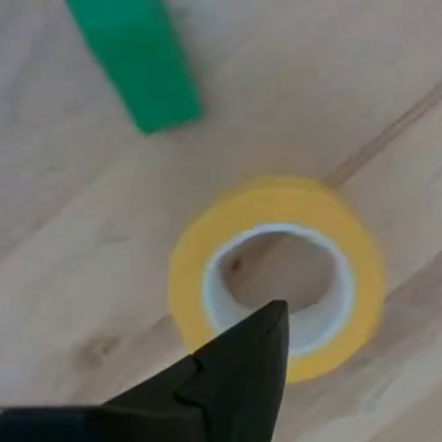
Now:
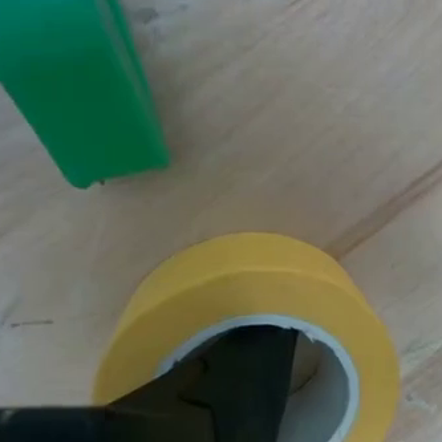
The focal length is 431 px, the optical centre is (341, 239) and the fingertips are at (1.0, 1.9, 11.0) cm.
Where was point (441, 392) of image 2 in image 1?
[425, 302]
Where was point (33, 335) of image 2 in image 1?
[122, 248]
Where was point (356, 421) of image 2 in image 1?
[351, 312]
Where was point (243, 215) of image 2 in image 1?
[260, 155]
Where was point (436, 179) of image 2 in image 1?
[410, 121]
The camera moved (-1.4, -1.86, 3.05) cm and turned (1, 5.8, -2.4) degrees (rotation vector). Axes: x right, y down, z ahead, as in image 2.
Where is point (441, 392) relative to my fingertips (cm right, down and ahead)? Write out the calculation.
Same point in image 1: (425, 302)
Lens distortion: small
With the camera's turn undone = (425, 302) rotated by (-1, -5.8, 2.4) degrees = (378, 311)
Disparity in y = 311 - 392 = -81 px
Pixels from centre = 311 - 239 = 72 px
Depth = (focal length * move down - pixels from centre * move ahead) / disparity = (431 * (-1.86) - 72 * 3.05) / (-81) = (-801.66 - 219.6) / (-81) = -1021.26 / (-81) = 12.6 cm
Right of the camera = (x - centre x) * depth / focal length = (441 - 341) * 12.6 / 431 = 2.9 cm
Down from the camera = (y - centre y) * depth / focal length = (392 - 239) * 12.6 / 431 = 4.5 cm
Offset = (right, down, depth) - fingertips = (2.9, 4.5, 12.6) - (1.0, 1.9, 11.0) = (1.9, 2.6, 1.6) cm
If I closed now, would that point be between the fingertips? no
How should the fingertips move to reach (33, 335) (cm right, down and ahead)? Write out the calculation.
Same point in image 1: (122, 248)
Lens distortion: small
With the camera's turn undone = (122, 248) rotated by (-1, -5.8, 2.4) degrees = (63, 246)
Disparity in y = 246 - 335 = -89 px
Pixels from centre = 246 - 239 = 7 px
Depth = (focal length * move down - pixels from centre * move ahead) / disparity = (431 * (-1.86) - 7 * 3.05) / (-89) = (-801.66 - 21.35) / (-89) = -823.01 / (-89) = 9.2 cm
Right of the camera = (x - centre x) * depth / focal length = (33 - 341) * 9.2 / 431 = -6.6 cm
Down from the camera = (y - centre y) * depth / focal length = (335 - 239) * 9.2 / 431 = 2.0 cm
Offset = (right, down, depth) - fingertips = (-6.6, 2.0, 9.2) - (1.0, 1.9, 11.0) = (-7.6, 0.1, -1.8) cm
If I closed now, would that point be between the fingertips? no
